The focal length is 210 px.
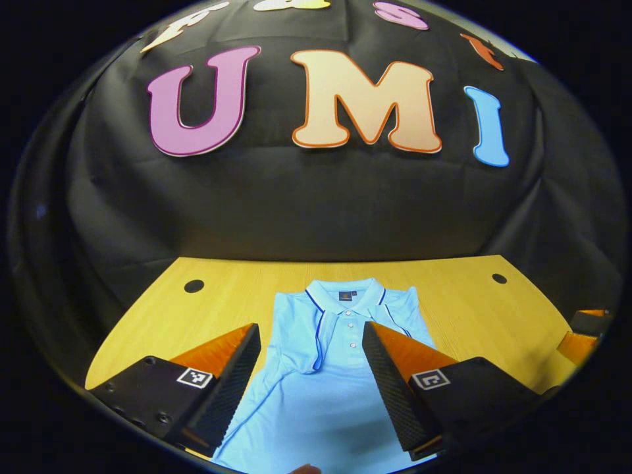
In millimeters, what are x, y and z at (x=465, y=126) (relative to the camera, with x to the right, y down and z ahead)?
(344, -291, 327)

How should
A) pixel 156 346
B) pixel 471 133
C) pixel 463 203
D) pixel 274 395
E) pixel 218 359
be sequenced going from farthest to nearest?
pixel 463 203, pixel 471 133, pixel 156 346, pixel 274 395, pixel 218 359

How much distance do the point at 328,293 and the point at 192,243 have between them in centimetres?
38.7

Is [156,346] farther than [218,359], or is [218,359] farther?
[156,346]

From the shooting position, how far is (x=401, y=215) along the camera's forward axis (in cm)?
46.2

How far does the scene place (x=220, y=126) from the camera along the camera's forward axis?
33.5 centimetres

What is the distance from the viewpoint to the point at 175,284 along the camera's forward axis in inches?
17.01

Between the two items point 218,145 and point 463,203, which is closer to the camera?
point 218,145

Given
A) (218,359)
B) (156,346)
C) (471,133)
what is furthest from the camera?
(471,133)

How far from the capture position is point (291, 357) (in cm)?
26.9

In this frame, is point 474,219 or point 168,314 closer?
point 168,314

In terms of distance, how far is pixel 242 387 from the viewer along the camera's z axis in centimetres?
8.1

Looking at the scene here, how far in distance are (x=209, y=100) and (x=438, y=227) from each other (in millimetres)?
630

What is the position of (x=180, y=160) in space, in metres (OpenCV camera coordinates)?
(-0.300, -0.192, 0.366)

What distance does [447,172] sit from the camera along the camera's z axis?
391mm

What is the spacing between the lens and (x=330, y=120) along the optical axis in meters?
0.35

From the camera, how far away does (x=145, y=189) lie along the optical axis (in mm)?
390

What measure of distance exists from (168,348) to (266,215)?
1.250ft

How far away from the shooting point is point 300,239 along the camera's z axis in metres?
0.51

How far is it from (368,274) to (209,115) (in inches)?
21.41

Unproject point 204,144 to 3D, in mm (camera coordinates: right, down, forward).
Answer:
(-231, -219, 354)

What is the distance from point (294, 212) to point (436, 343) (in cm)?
41.4

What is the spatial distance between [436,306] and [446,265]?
186mm
